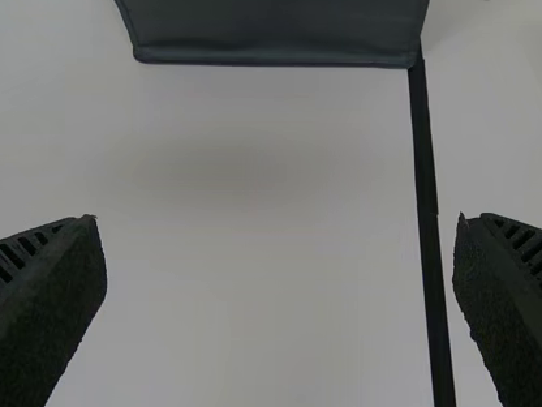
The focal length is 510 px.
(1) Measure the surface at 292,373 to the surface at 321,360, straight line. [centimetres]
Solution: approx. 2.5 centimetres
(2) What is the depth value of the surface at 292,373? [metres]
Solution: approx. 0.412 metres
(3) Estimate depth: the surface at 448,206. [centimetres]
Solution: approx. 46.2 centimetres
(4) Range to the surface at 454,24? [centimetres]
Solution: approx. 55.0 centimetres
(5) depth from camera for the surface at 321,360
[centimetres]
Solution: approx. 41.5 centimetres
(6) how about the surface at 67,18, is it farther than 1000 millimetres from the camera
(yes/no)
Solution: no
